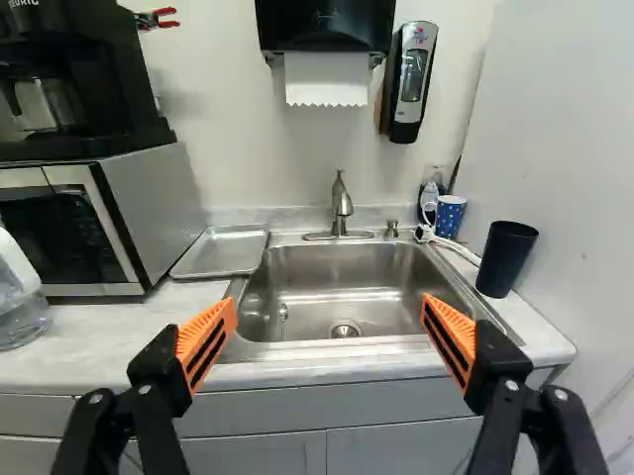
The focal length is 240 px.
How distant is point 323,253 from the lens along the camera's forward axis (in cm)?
82.9

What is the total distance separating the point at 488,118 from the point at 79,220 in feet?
3.34

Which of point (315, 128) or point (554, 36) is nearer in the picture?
point (554, 36)

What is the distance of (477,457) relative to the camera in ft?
0.26

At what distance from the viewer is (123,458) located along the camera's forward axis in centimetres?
45.9

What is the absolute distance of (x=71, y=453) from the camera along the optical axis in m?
0.08

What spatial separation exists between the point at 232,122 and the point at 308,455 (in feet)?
3.05

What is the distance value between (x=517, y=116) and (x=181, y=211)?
0.95 meters

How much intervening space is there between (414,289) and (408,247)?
14.3 cm

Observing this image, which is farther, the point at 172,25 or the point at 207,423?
the point at 172,25

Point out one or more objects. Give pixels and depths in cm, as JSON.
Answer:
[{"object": "sink", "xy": [346, 286], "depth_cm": 87.7}, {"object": "faucet", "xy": [342, 205], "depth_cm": 61.4}, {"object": "shallow metal tray", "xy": [221, 250], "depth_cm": 75.2}, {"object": "coffee maker", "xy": [74, 80], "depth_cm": 46.6}, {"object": "blue patterned cup", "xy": [448, 215], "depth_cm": 77.0}, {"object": "microwave", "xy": [133, 213], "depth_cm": 51.4}]

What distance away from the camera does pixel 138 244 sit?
53.0cm

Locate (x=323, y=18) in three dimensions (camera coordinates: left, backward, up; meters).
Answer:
(0.007, -0.480, 0.475)

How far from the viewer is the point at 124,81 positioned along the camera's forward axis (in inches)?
19.78

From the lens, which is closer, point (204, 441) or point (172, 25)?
point (204, 441)

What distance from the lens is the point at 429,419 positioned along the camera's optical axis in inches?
19.25

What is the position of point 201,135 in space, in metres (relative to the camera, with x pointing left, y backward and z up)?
(0.407, -0.764, 0.367)

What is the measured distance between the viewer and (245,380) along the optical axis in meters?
0.41
